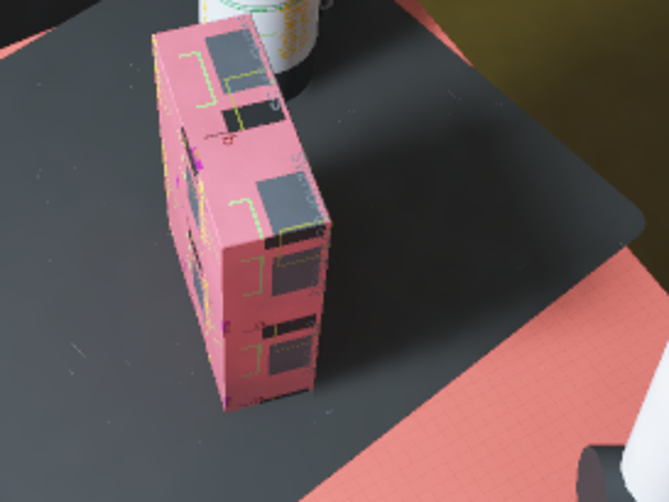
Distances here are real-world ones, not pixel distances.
Measured point to point, the spot at pixel x=1, y=493 and the spot at pixel x=645, y=319 are 44cm apart.
Going straight from the box at x=241, y=209 to the spot at pixel x=211, y=339 covers 16cm.
The distance from the camera to the spot at pixel x=645, y=319 is 88cm.
The distance from the camera to the box at x=241, y=209 is 65cm.
The camera's distance to the spot at pixel x=601, y=111 comes out to 175cm.
The scene depth at the spot at pixel x=572, y=417 is 84cm.
